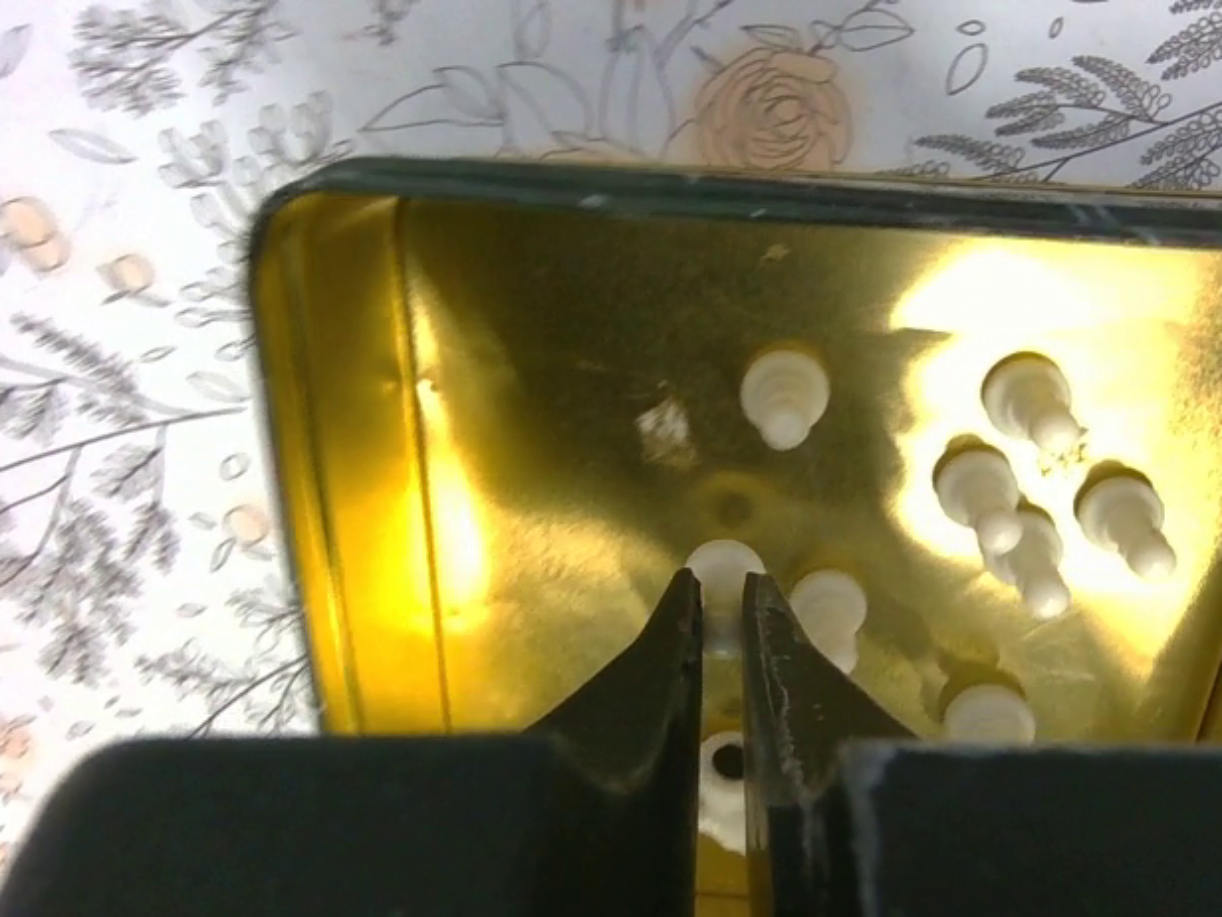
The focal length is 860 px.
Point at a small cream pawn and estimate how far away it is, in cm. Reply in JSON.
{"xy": [1117, 511], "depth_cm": 16.1}
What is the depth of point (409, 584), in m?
0.174
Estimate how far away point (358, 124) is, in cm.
15.2
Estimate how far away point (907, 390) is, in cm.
16.2
